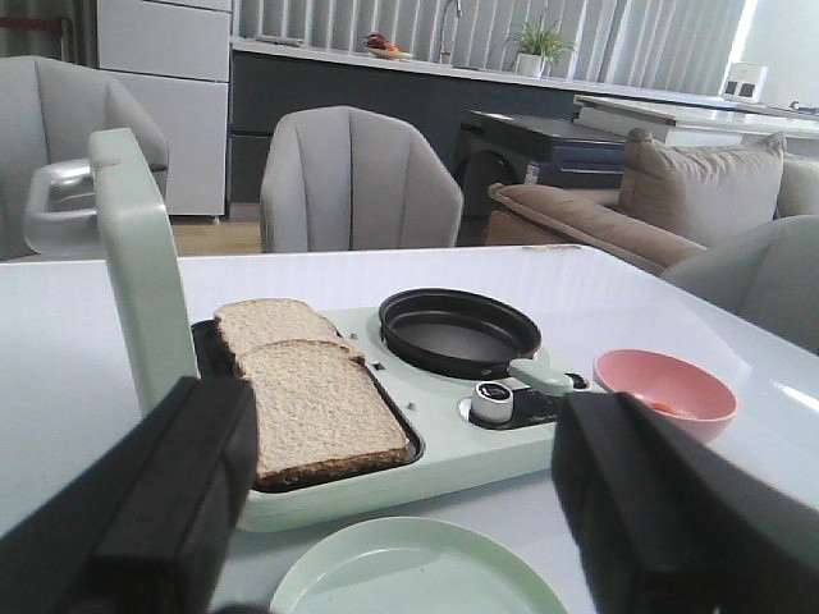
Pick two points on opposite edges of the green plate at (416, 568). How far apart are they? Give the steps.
True size ≈ 15.6 cm
Opposite edges: (292, 565), (530, 565)
Size in the image = 530 - 292 = 238 px
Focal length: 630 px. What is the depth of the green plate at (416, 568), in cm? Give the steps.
Distance = focal length · true size / size in the image = 630 · 15.6 / 238 = 41.3 cm
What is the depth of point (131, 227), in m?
0.301
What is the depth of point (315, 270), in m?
0.922
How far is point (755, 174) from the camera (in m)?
2.253
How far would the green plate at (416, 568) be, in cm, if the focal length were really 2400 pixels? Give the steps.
Distance = focal length · true size / size in the image = 2400 · 15.6 / 238 = 157.3 cm
